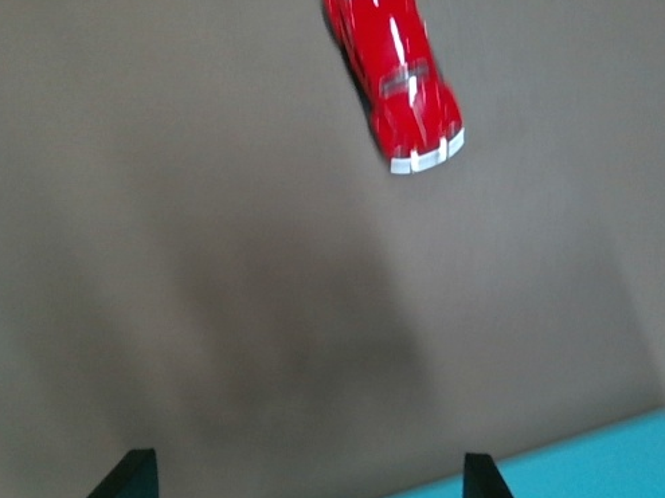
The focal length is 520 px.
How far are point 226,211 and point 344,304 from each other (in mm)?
90

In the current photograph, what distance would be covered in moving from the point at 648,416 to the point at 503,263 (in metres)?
0.132

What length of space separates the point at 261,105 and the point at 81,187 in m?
0.122

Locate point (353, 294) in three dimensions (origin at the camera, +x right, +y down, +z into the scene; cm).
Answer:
(1.3, 2.8, 31.5)

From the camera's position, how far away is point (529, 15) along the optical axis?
28.6 cm

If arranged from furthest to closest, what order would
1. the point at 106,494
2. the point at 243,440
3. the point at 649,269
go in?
the point at 243,440, the point at 649,269, the point at 106,494

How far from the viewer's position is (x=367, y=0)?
0.268 meters

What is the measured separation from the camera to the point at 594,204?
0.295m

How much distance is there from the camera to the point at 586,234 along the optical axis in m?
0.298

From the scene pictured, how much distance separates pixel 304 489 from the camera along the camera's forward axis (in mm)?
335

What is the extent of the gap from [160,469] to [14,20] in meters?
0.290

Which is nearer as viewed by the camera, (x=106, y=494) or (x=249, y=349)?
(x=106, y=494)

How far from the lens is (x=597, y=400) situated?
309 mm

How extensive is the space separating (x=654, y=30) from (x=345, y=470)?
315 mm

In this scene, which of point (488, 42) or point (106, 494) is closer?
point (106, 494)

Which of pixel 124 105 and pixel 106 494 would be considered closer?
pixel 106 494

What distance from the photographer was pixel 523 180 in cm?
29.7

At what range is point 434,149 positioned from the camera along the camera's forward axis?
28.4 centimetres

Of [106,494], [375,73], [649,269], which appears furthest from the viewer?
[649,269]

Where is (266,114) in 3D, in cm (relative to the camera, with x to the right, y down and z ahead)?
(-3.8, -7.7, 30.6)

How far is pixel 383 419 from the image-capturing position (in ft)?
1.062

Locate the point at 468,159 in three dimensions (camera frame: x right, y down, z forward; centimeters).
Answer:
(7.8, -5.2, 30.0)

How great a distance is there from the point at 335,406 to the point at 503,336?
11.3 centimetres
